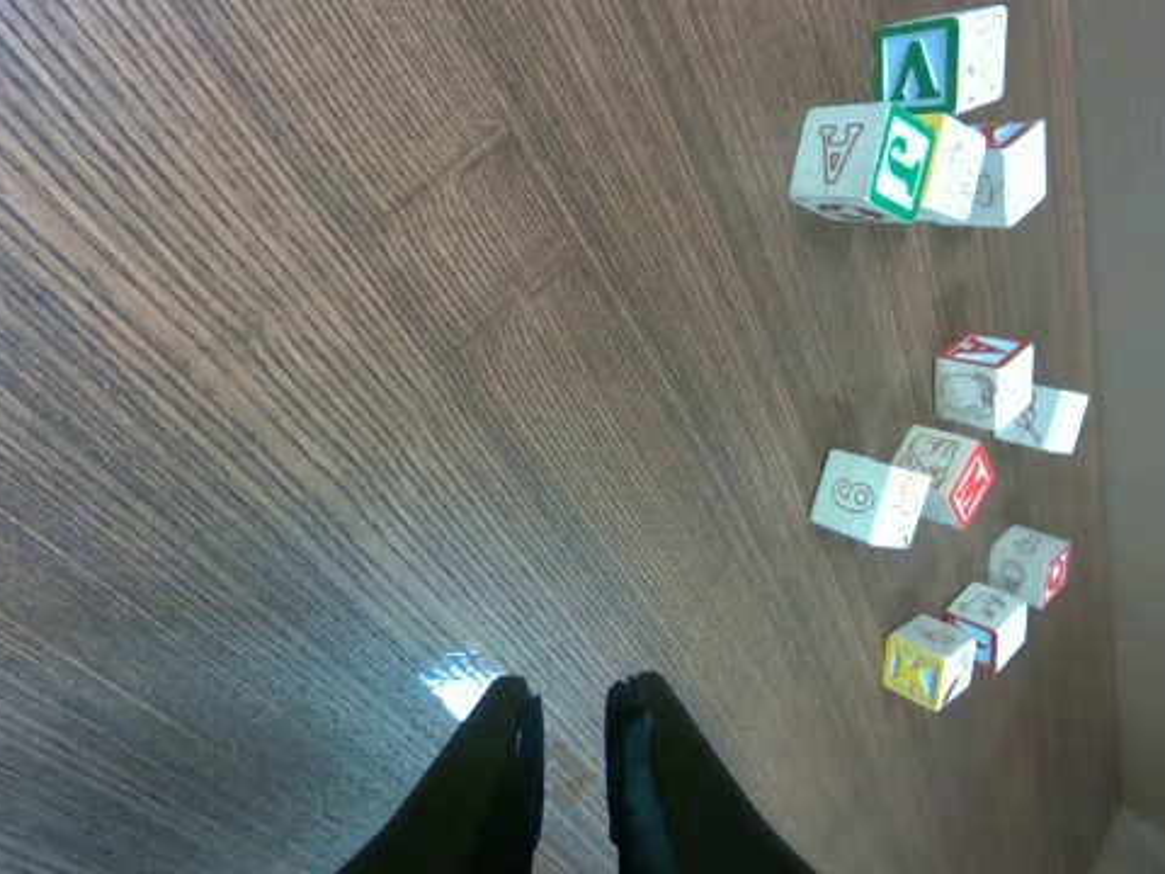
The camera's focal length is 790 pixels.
Operator: If an object at the centre and the green-faced cube at (865,144) were listed from left to right, would the green-faced cube at (865,144) be listed after or before the centre object?
Robot: after
Operator: With the camera held level facing north, which way from centre lies the white cube at (870,494), east or west?
Robot: east
Operator: A scanner reads this picture one horizontal line at a time, beginning with the top line. Which of the white cube at (870,494) or the green-faced cube at (865,144) does it reach first?
Robot: the green-faced cube
